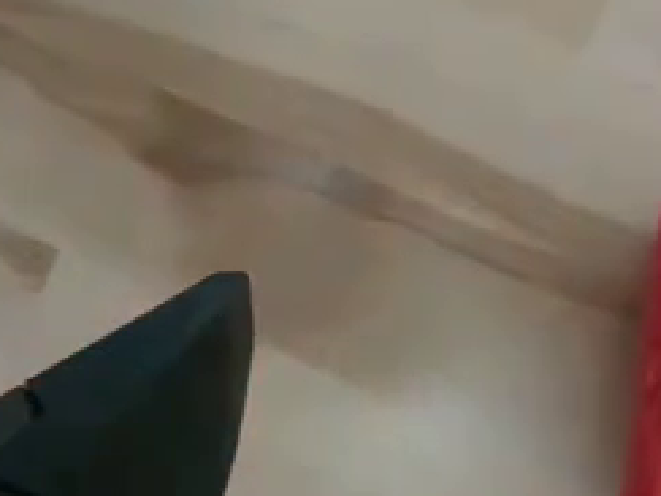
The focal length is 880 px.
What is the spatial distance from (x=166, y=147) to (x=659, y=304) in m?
0.12

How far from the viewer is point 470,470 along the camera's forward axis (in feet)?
0.65

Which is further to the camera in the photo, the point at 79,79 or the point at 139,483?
the point at 79,79

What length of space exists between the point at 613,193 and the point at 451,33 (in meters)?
0.05

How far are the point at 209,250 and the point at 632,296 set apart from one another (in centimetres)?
9.6

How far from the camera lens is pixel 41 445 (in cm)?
6.8

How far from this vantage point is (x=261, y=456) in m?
0.21

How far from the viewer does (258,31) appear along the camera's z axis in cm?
20.5

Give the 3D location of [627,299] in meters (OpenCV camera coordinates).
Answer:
(0.065, 0.011, 0.189)

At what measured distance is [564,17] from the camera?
190 millimetres

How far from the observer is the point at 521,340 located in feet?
0.64

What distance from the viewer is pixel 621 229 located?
0.618 ft

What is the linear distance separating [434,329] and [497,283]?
1.7cm

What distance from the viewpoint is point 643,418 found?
0.16m

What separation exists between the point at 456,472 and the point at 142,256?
0.286 feet

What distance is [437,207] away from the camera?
7.75 inches

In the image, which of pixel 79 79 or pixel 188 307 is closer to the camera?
pixel 188 307

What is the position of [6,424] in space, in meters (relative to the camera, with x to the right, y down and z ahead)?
(-0.024, 0.013, 0.071)

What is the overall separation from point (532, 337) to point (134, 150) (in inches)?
4.00

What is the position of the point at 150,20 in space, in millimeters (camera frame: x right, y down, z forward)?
(-42, -54, 210)

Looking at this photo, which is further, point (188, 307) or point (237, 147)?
point (237, 147)
